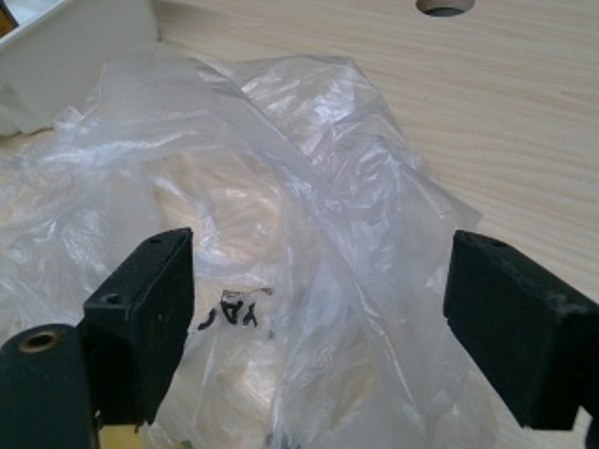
(1) Work out how far the bag located at x=259, y=232 is from the camera's viewpoint. In millimeters, please.
Solution: 245 millimeters.
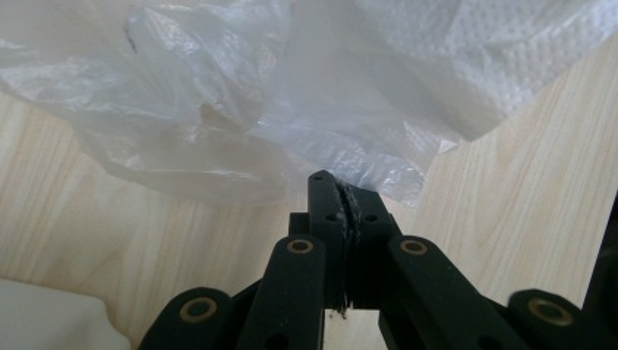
(2) Work out how far the plastic bag located at x=292, y=94 is from the camera's viewpoint. In millimeters, please.
Solution: 131 millimeters.
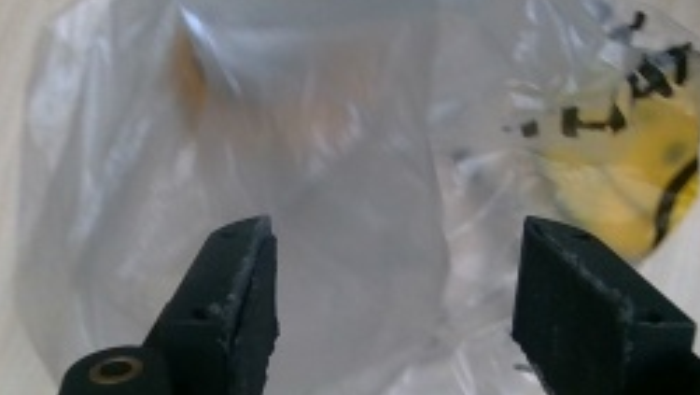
(3) Work out how far the surface at x=121, y=385 is from the camera's viewpoint. In millimeters, please.
Solution: 64 millimeters.
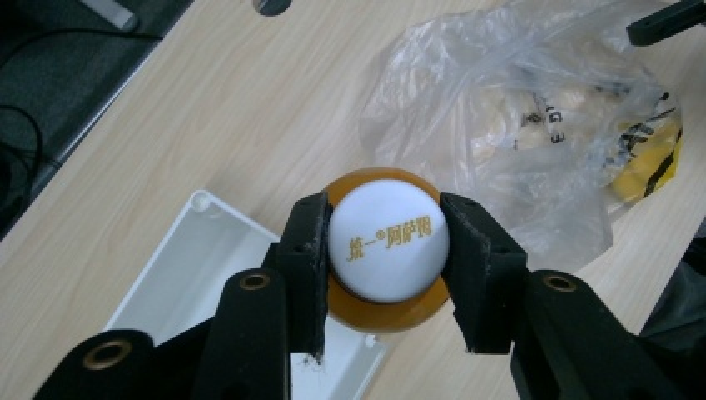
(4) Work out how far the tray located at x=187, y=267 is from the camera's viewpoint. In millimeters, please.
Solution: 353 millimeters.
